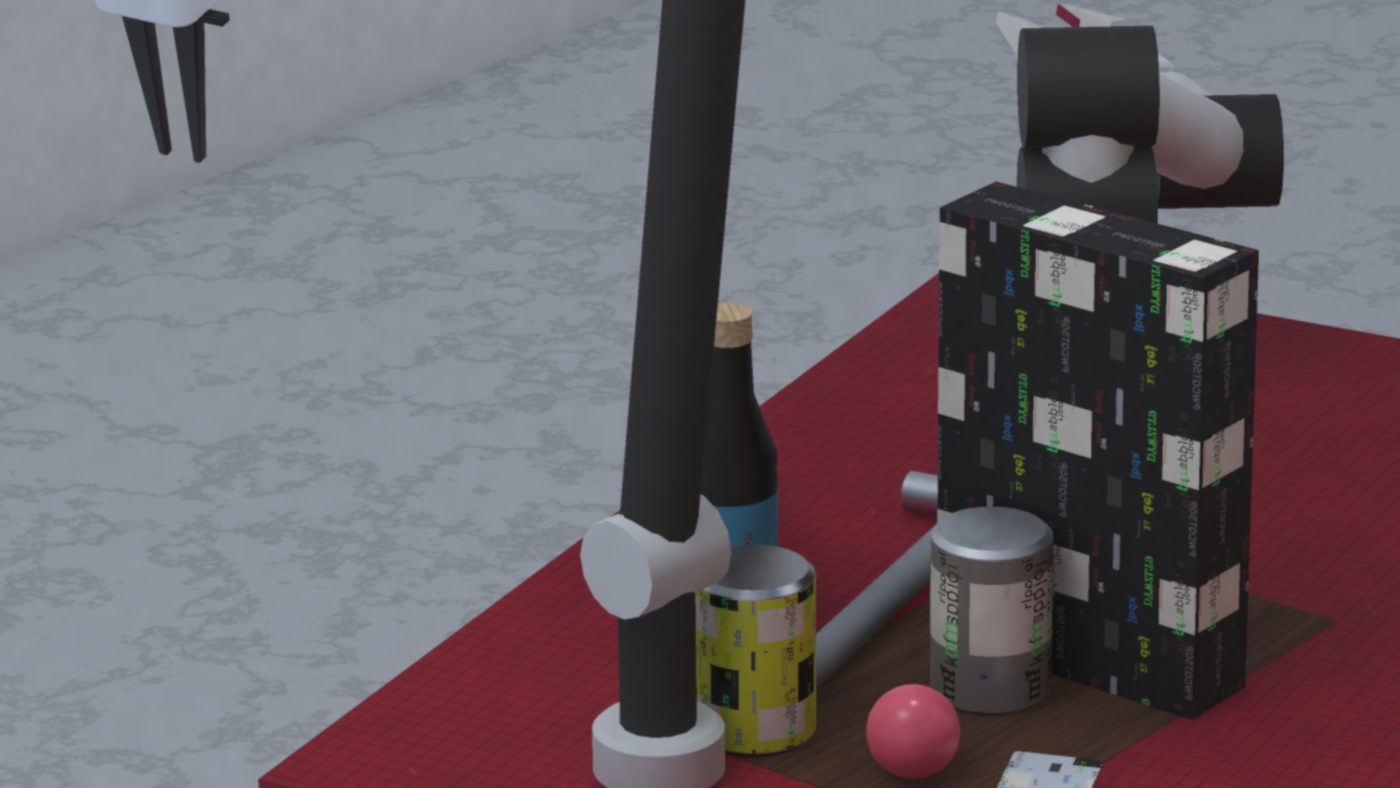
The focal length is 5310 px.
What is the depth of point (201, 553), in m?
5.597
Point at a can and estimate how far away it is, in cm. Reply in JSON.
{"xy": [760, 650], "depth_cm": 314.6}
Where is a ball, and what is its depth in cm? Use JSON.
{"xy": [913, 731], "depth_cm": 311.6}
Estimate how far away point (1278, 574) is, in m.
3.414
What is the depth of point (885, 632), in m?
3.338
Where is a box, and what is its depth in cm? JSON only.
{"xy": [1108, 428], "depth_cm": 318.8}
